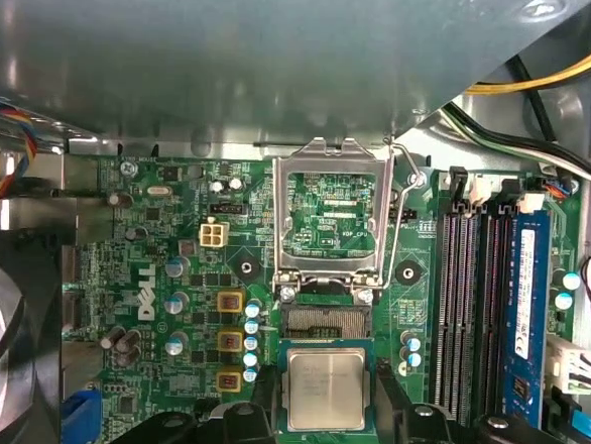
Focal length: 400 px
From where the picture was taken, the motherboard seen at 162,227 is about 7 in away.
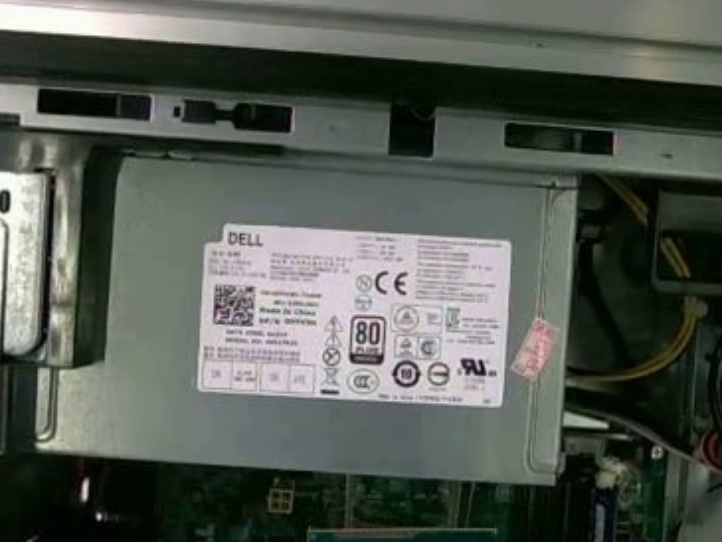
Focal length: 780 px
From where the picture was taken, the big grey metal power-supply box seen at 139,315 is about 8 in away.
